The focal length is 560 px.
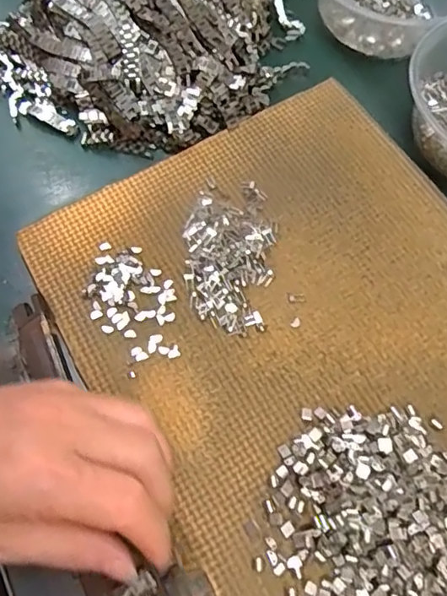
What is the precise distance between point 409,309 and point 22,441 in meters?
0.239

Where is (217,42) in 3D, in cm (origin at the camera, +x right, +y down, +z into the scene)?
(-0.4, -18.2, 37.5)

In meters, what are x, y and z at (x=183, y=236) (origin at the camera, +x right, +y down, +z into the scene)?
(-0.026, -0.040, 0.359)

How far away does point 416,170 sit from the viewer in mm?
394

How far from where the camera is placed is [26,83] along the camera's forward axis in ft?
1.295

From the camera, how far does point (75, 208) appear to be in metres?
0.362

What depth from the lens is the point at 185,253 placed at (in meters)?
0.356

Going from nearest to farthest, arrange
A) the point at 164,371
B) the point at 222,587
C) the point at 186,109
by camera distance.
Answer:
the point at 222,587, the point at 164,371, the point at 186,109

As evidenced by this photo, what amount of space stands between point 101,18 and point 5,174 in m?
0.131

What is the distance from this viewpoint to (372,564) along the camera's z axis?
30.5 cm

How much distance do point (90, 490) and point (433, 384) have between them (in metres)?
0.207

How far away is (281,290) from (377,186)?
10.5 cm

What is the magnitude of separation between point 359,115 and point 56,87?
0.736ft

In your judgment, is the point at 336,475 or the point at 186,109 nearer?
the point at 336,475

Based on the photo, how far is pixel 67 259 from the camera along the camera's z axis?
34.9 centimetres

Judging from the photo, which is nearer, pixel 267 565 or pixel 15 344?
pixel 267 565

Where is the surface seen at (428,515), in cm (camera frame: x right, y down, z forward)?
(10.0, 10.5, 30.7)

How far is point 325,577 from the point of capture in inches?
12.02

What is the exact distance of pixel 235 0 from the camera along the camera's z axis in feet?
1.292

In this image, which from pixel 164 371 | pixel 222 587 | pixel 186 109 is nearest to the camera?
pixel 222 587

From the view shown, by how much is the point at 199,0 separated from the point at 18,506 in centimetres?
34.2

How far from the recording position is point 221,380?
1.100 ft
